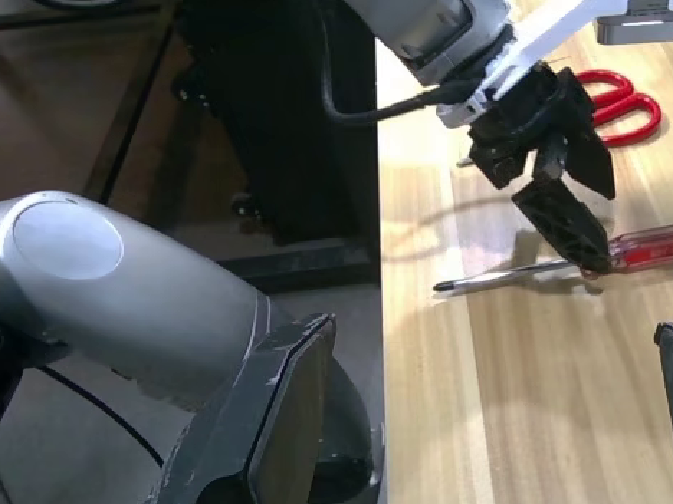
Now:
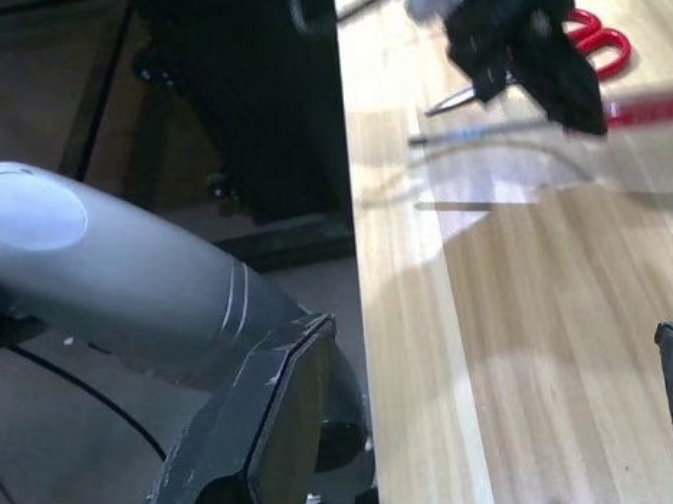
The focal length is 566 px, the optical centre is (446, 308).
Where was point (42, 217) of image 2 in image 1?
[81, 246]
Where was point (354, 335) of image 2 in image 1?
[364, 362]
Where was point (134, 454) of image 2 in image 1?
[137, 465]
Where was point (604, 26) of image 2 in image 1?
[636, 91]
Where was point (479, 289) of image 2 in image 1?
[500, 347]
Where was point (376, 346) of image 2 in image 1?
[395, 398]
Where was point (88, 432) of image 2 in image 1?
[93, 440]
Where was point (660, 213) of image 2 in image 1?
out of view
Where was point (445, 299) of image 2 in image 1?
[466, 355]
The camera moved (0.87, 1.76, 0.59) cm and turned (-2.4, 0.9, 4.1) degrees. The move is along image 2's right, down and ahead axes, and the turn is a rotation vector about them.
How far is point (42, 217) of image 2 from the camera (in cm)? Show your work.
Match in image 1: (81, 246)
Lens distortion: small
Without the rotation = (81, 246) rotated by (2.4, -0.9, -4.1) degrees = (62, 248)
Parallax in y = 248 - 217 = 31 px
Pixels from centre = 248 - 308 = -60 px
Depth = (focal length * move down - pixels from centre * move ahead) / parallax = (566 * 1.76 - (-60) * 0.59) / 31 = (996.16 - (-35.4)) / 31 = 1031.56 / 31 = 33.3 cm
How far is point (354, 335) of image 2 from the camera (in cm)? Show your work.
Match in image 1: (364, 362)
Lens distortion: small
Without the rotation = (364, 362) rotated by (2.4, -0.9, -4.1) degrees = (358, 344)
Parallax in y = 344 - 335 = 9 px, too small to triangulate
Depth ≈ 101.7 cm
